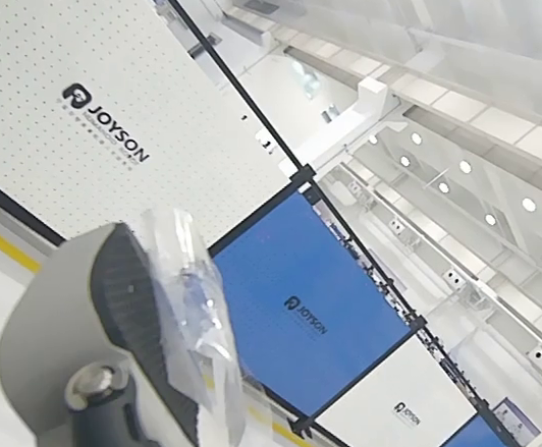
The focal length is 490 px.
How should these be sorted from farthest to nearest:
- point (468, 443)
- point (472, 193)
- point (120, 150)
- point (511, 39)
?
point (472, 193) → point (511, 39) → point (468, 443) → point (120, 150)

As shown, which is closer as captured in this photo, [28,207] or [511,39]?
[28,207]

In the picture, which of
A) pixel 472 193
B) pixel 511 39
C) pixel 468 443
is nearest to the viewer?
pixel 468 443

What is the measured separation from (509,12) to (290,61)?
747.9 centimetres

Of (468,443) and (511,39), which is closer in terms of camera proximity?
(468,443)

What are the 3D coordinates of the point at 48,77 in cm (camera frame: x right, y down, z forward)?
(-83.6, -55.6, 206.9)

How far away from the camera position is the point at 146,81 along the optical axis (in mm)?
2151

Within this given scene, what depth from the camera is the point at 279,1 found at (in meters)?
16.37

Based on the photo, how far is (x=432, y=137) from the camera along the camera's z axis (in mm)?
13353

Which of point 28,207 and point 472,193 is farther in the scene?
point 472,193

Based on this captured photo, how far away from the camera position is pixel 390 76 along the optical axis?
1355.8 centimetres

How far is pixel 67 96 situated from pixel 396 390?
2.69 metres

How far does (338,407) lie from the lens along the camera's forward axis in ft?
10.72

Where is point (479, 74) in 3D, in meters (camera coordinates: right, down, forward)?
(4.976, -3.639, 11.101)

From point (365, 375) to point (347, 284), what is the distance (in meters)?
0.77

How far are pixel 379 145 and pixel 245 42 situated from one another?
5250 mm

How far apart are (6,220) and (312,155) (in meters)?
11.57

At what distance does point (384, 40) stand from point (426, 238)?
581.1 cm

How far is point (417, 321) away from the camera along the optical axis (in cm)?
314.5

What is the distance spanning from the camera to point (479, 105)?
11.35 m

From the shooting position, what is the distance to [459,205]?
1316.9 cm

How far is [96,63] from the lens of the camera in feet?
6.83

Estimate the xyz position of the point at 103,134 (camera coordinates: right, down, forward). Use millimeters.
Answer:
(-679, -366, 2205)
